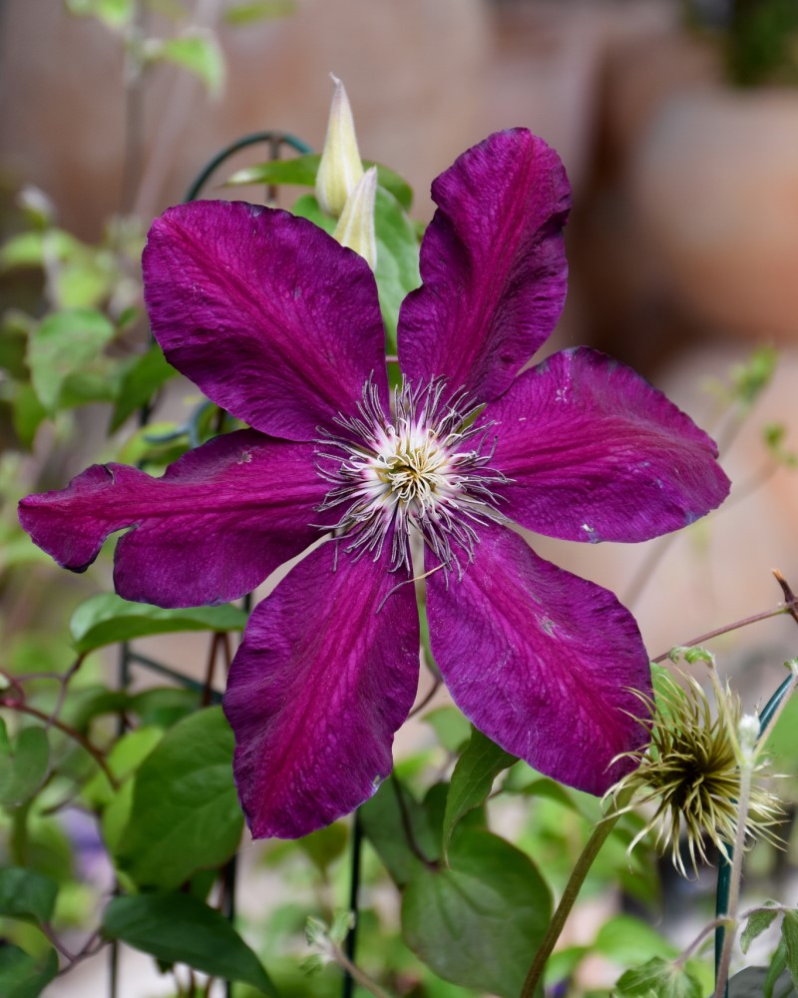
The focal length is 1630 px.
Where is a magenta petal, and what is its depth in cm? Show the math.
Pixel: (187, 520)
Endpoints: (34, 538), (321, 499)
Apparent span = √((321 − 34)² + (538 − 499)²) = 290 px
True span ≈ 5.8 cm
Depth = focal length × true span ÷ apparent span = 1630 × 5.8 ÷ 290 = 32.6 cm
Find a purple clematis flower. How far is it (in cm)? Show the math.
Pixel: (394, 488)
Endpoints: (324, 234), (504, 748)
Apparent span = √((504 − 324)² + (748 − 234)²) = 545 px
True span ≈ 10.9 cm
Depth = focal length × true span ÷ apparent span = 1630 × 10.9 ÷ 545 = 32.6 cm
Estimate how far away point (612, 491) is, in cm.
32.7
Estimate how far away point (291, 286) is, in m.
0.33
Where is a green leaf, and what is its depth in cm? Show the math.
Pixel: (308, 177)
Endpoints: (234, 173), (408, 185)
Apparent span = √((408 − 234)² + (185 − 173)²) = 174 px
True span ≈ 4.3 cm
Depth = focal length × true span ÷ apparent span = 1630 × 4.3 ÷ 174 = 40.3 cm
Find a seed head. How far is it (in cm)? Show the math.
Pixel: (697, 772)
Endpoints: (683, 677), (707, 862)
Apparent span = √((707 − 683)² + (862 − 677)²) = 187 px
True span ≈ 3.5 cm
Depth = focal length × true span ÷ apparent span = 1630 × 3.5 ÷ 187 = 30.5 cm
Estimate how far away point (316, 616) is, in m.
0.33
